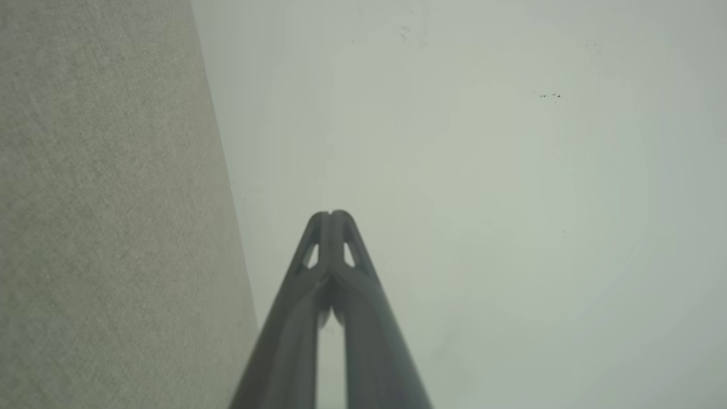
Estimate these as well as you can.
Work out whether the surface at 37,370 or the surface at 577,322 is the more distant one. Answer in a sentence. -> Of the pair the surface at 37,370 and the surface at 577,322, the one farther out is the surface at 577,322.
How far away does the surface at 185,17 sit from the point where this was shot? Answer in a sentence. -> The camera sees the surface at 185,17 at a depth of 0.284 m.
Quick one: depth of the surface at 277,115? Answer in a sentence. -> The depth of the surface at 277,115 is 0.578 m.
